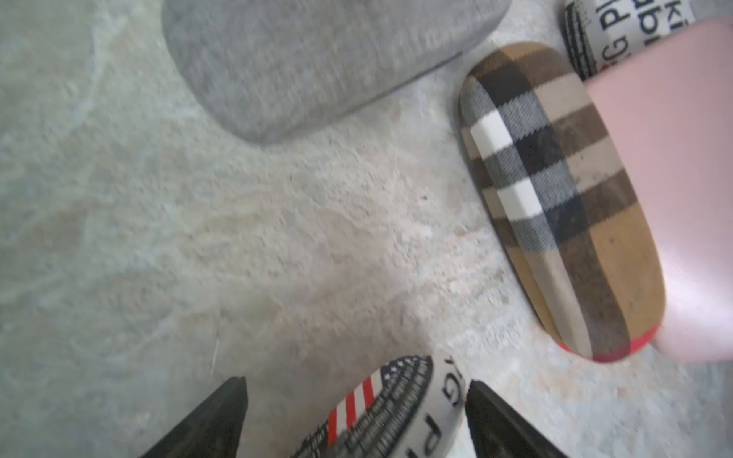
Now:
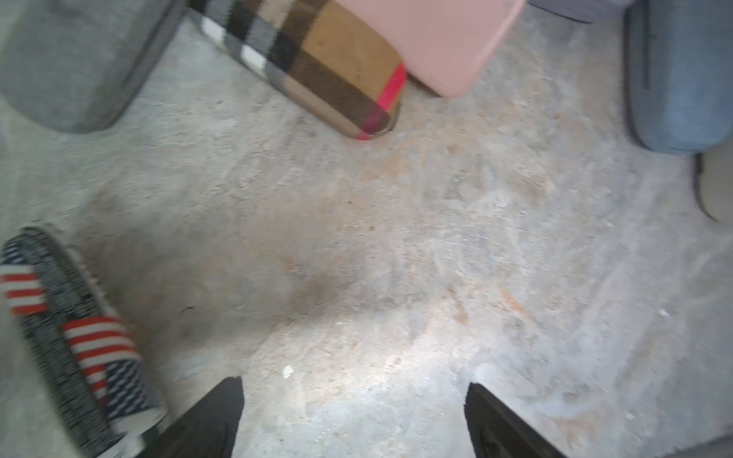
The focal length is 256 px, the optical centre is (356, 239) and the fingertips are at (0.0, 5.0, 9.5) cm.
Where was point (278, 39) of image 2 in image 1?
[570, 201]
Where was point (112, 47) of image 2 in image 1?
[376, 70]
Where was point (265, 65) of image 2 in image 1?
[536, 217]
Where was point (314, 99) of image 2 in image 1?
[570, 294]
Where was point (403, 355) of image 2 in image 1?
out of view
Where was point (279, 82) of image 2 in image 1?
[538, 245]
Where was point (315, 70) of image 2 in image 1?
[587, 263]
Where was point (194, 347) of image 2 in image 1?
out of view
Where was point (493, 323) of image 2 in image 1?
out of view
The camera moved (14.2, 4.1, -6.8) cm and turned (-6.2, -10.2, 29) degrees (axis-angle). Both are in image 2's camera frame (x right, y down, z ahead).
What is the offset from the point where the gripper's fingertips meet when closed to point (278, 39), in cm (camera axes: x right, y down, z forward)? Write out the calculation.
Match in image 1: (570, 201)
Lens distortion: small
Corrected for the turn = (570, 201) rotated by (6.2, 10.2, -29) degrees = (606, 26)
Parallax in x = 606 − 278 = 328 px
Pixels from centre = 606 − 356 = 250 px
Depth = (focal length × move right − pixels from centre × move ahead) / parallax = (256 × 14.2 − 250 × (-6.8)) / 328 = (3635.2 − (-1700)) / 328 = 5335.2 / 328 = 16.3 cm
Right of the camera ≈ -5.0 cm
Down from the camera ≈ -12.0 cm
Offset = (right, down, depth) − fingertips = (-5.0, -12.0, 16.3) − (0.0, 5.0, 9.5) = (-5.0, -17.0, 6.8) cm
Between the fingers? no
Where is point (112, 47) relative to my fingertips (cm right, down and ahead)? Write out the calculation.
Match in image 1: (376, 70)
Lens distortion: small
Corrected for the turn = (376, 70) rotated by (6.2, 10.2, -29) degrees = (324, 29)
Parallax in x = 324 − 112 = 212 px
Pixels from centre = 324 − 356 = -32 px
Depth = (focal length × move right − pixels from centre × move ahead) / parallax = (256 × 14.2 − (-32) × (-6.8)) / 212 = (3635.2 − 217.6) / 212 = 3417.6 / 212 = 16.1 cm
Right of the camera ≈ -15.4 cm
Down from the camera ≈ -11.4 cm
Offset = (right, down, depth) − fingertips = (-15.4, -11.4, 16.1) − (0.0, 5.0, 9.5) = (-15.4, -16.4, 6.6) cm
Between the fingers? no
